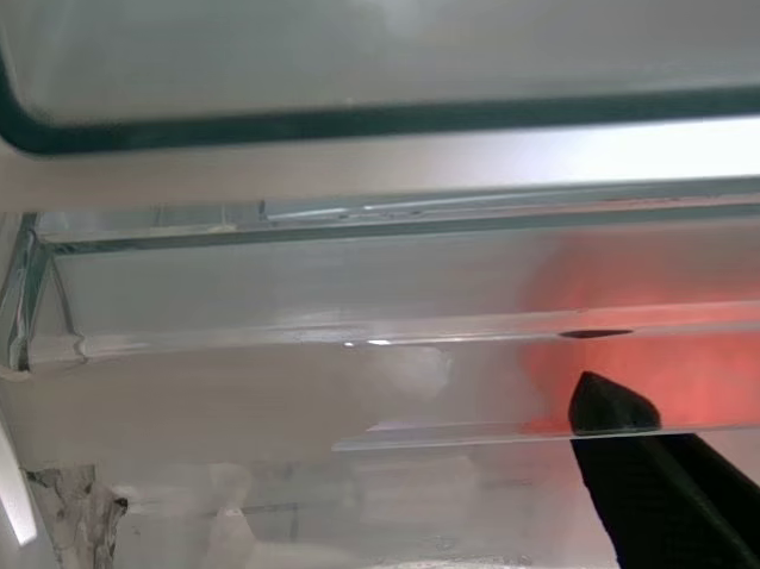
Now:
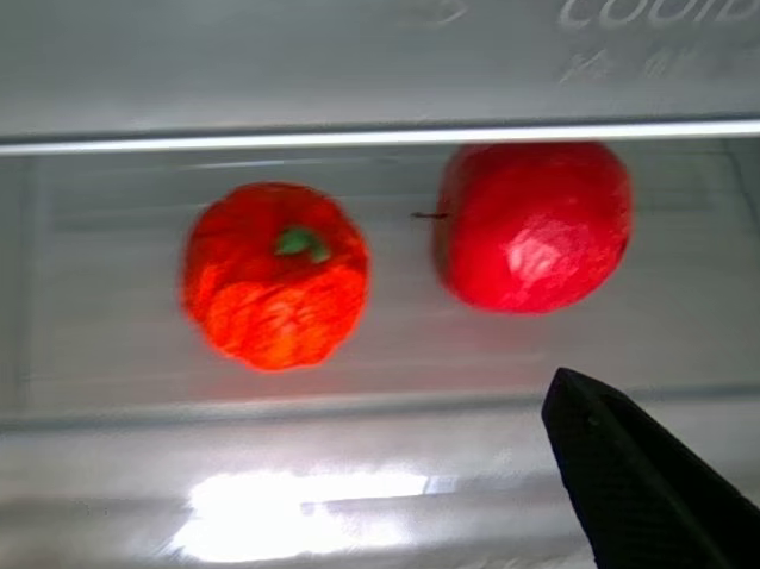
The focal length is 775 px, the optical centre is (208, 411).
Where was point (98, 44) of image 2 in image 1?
out of view
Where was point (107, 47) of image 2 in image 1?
out of view
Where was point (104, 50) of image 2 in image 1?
out of view
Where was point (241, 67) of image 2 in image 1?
out of view
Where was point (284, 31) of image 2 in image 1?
out of view
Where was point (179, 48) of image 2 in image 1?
out of view
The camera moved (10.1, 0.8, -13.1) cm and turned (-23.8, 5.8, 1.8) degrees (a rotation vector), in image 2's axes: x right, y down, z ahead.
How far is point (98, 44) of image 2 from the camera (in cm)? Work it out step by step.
In image 1: out of view, so can't triangulate
Estimated depth ≈ 15.0 cm
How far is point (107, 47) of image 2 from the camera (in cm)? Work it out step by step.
In image 1: out of view, so can't triangulate
Estimated depth ≈ 15.1 cm
